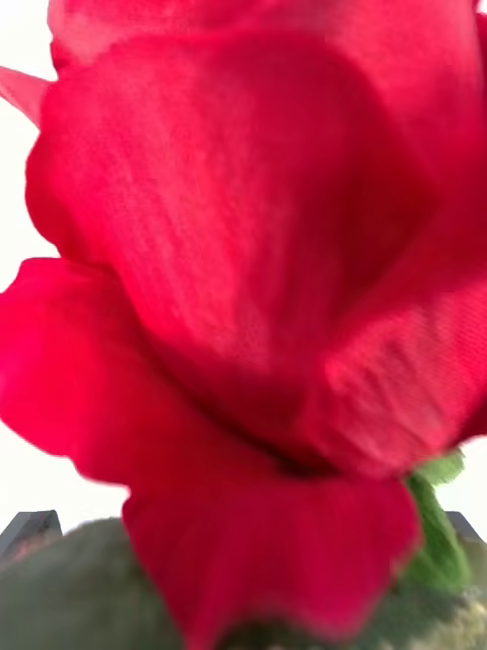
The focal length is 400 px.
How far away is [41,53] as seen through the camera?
8.7cm

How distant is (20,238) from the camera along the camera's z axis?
9.7 centimetres

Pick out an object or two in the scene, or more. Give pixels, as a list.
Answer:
- red rose bloom (244, 284)

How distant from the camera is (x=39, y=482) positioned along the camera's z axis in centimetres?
11.4
